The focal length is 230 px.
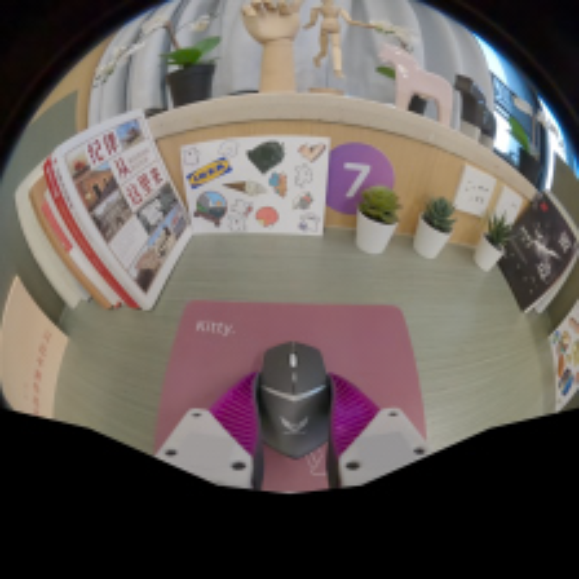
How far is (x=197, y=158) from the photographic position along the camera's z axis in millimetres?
265

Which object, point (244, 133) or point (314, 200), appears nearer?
point (244, 133)

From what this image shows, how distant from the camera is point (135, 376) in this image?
0.194 metres

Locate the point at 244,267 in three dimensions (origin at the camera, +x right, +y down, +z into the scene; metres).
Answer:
(-0.061, -0.029, 0.299)

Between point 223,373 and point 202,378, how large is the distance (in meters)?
0.022

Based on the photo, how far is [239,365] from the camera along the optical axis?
21.0 cm

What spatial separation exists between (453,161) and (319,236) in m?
0.261

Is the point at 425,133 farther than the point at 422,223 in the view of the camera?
No

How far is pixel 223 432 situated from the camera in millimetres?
81

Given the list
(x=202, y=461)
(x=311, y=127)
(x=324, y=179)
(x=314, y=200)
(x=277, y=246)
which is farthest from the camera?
(x=277, y=246)

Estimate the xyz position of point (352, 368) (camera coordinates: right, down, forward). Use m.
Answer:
(0.062, 0.078, 0.207)

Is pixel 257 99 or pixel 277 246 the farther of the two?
pixel 277 246

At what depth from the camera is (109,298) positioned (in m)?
0.235

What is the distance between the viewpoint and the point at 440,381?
7.55 inches

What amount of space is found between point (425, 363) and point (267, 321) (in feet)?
0.602

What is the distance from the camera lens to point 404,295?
10.56 inches

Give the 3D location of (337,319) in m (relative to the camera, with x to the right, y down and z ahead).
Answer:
(0.052, 0.033, 0.244)

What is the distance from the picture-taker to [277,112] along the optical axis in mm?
220

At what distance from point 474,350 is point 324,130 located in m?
0.347

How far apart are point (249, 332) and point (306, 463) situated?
0.479 feet

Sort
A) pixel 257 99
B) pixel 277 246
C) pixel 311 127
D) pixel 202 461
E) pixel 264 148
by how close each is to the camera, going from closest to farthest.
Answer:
1. pixel 202 461
2. pixel 257 99
3. pixel 311 127
4. pixel 264 148
5. pixel 277 246

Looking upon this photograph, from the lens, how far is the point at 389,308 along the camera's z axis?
253 mm

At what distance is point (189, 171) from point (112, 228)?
0.491 feet
